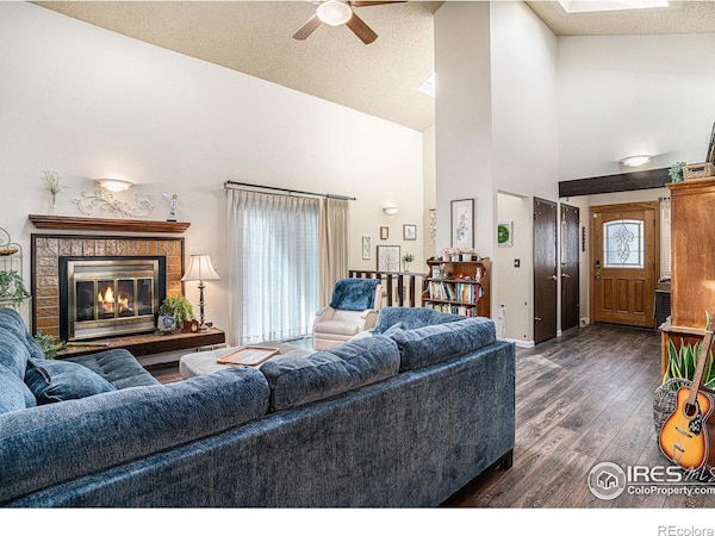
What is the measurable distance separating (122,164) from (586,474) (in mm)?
5087

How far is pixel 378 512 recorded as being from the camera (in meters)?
1.43

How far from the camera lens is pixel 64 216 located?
4.09 m

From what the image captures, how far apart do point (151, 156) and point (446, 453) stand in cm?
457

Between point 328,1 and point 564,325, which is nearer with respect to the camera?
point 328,1

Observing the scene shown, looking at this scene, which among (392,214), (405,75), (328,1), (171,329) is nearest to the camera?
(328,1)

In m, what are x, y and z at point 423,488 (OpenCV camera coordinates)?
(0.29, 0.96, 1.73)

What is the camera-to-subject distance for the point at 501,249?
5.51m

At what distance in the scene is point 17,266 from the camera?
12.6ft

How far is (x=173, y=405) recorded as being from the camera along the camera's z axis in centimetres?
113

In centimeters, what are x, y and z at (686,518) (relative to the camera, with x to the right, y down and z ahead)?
(126, 96, 153)

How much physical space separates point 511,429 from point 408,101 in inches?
230

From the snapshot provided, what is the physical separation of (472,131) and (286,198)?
2.72m

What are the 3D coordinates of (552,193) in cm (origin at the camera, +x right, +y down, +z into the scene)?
(285, -109, 583)

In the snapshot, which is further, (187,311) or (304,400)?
(187,311)

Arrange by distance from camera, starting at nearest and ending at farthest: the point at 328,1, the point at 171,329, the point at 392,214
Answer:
the point at 328,1 < the point at 171,329 < the point at 392,214

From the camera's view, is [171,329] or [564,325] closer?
[171,329]

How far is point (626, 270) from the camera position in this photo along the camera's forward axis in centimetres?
661

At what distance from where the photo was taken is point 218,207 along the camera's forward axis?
206 inches

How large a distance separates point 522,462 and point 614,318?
18.3 feet

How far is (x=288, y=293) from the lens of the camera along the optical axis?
593 cm

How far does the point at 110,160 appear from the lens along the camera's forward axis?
4.37 metres

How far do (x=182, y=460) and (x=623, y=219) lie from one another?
24.7 ft
